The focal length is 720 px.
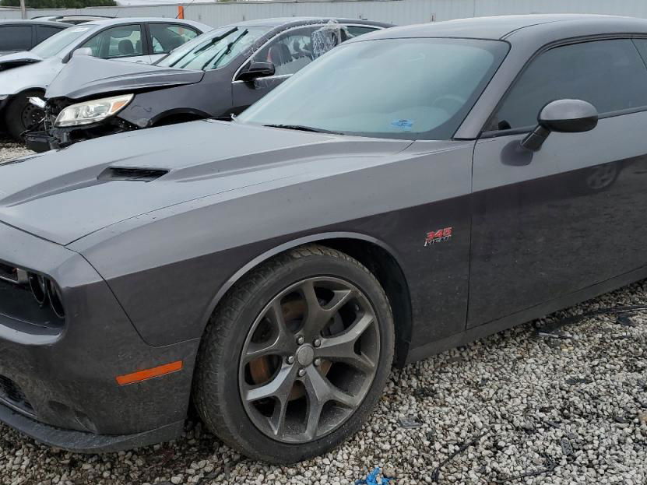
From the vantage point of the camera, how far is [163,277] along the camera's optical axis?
2185 mm

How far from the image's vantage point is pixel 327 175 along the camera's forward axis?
2566mm

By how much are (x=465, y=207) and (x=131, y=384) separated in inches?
54.2

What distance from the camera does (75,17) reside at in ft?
56.3

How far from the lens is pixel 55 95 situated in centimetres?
659

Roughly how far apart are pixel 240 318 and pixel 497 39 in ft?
5.84

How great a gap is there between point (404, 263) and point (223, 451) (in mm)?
970

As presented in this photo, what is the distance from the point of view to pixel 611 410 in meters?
2.88

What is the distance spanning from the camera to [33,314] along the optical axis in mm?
2294

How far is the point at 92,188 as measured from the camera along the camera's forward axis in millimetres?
2602

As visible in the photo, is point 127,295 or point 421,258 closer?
point 127,295

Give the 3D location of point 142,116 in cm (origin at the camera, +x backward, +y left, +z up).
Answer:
(-608, 148, 104)

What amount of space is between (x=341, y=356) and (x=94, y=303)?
2.99 ft

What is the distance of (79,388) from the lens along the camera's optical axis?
7.22 feet

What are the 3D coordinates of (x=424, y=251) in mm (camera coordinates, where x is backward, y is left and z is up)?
(-2716, -383, -35)

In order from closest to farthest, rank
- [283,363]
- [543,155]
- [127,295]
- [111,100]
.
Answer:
[127,295] < [283,363] < [543,155] < [111,100]

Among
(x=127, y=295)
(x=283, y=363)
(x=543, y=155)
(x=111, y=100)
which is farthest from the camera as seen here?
(x=111, y=100)

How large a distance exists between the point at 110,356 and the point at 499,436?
148 centimetres

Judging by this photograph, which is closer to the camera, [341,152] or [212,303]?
[212,303]

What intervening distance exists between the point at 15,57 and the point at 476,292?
9191mm

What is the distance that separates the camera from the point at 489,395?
3.04m

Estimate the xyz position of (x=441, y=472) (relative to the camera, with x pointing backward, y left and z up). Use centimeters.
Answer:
(-254, -42, -82)

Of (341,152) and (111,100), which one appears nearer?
(341,152)
